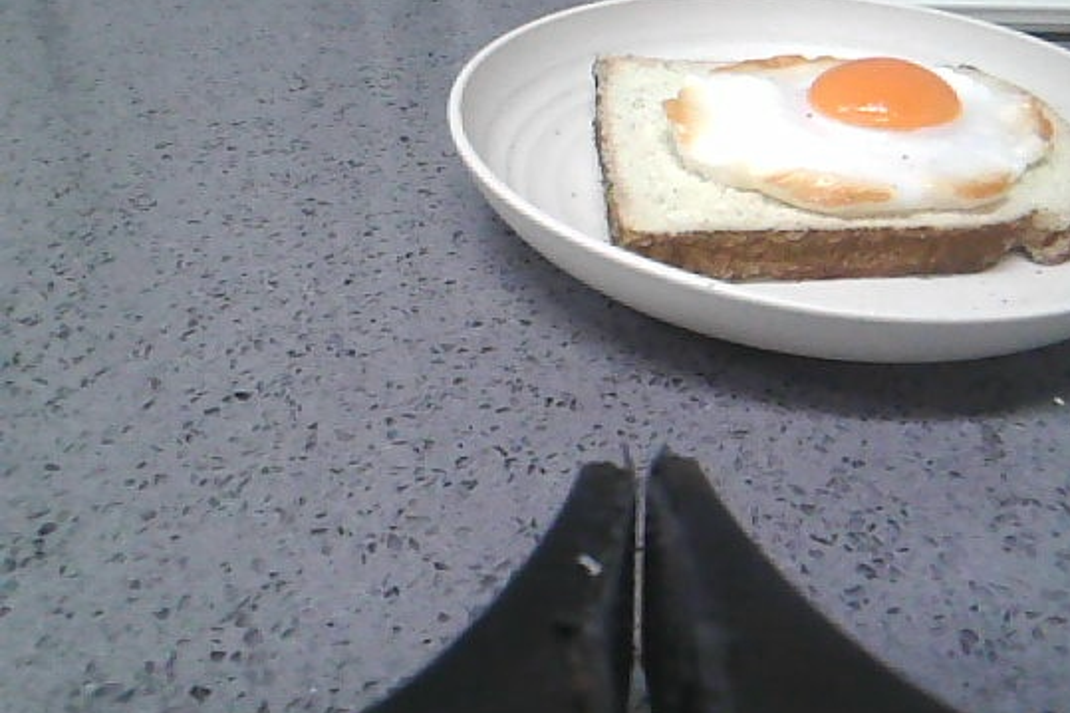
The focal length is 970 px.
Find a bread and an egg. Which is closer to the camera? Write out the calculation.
Bread: at (677, 217), depth: about 23.3 cm
Egg: at (830, 134), depth: about 25.6 cm
Comparison: 23.3 < 25.6
Answer: bread
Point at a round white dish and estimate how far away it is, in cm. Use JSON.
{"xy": [523, 104], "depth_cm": 29.6}
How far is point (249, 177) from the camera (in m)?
0.274
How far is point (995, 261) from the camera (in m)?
0.249
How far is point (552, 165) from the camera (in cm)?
28.3
